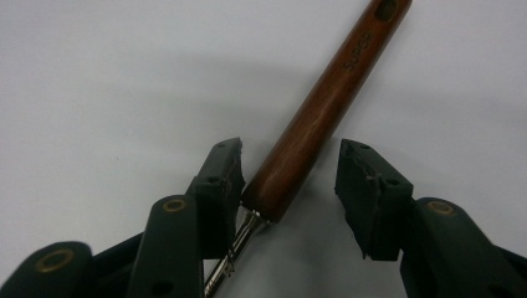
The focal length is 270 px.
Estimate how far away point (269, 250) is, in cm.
10.8
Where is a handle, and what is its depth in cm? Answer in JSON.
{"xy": [274, 188], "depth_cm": 9.9}
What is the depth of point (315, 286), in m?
0.104
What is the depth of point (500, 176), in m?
0.114
